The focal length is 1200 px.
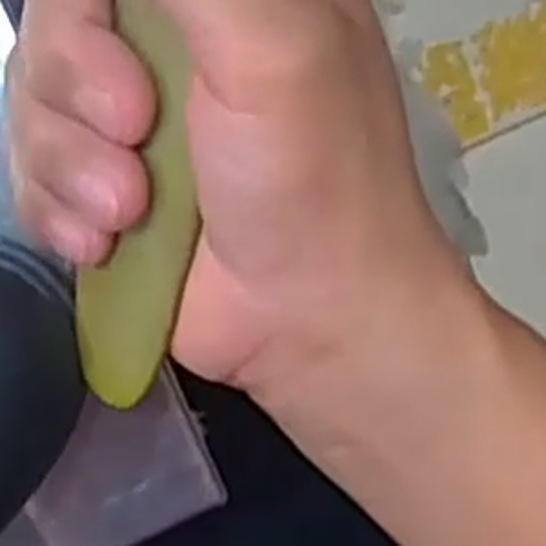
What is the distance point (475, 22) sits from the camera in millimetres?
1130

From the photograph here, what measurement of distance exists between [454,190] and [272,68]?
0.915 meters

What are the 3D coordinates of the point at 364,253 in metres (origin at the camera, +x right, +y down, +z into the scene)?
(0.019, -0.004, 0.247)

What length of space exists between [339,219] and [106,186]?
5.0cm

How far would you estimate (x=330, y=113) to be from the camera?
23.3 centimetres

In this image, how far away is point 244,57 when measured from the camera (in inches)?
8.90

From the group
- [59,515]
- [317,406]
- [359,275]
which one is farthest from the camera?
[59,515]

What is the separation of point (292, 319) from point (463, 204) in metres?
0.889

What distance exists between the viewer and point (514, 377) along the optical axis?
0.872 ft

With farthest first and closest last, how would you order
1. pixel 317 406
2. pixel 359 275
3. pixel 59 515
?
pixel 59 515
pixel 317 406
pixel 359 275

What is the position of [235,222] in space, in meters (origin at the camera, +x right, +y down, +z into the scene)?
(-0.008, -0.010, 0.246)

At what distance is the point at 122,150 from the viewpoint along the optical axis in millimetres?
253

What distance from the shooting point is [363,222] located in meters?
0.245

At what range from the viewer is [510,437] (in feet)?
0.880

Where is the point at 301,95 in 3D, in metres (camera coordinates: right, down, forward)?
(0.005, -0.034, 0.229)

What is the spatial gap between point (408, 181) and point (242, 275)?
0.040 meters

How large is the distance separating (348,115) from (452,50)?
3.024 feet

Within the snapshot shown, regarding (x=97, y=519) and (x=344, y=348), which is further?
(x=97, y=519)

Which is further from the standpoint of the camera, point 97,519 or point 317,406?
point 97,519

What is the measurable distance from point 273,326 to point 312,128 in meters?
0.049

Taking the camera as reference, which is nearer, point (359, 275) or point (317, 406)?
point (359, 275)

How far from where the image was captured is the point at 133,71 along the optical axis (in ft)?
0.825

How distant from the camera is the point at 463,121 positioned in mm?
1124
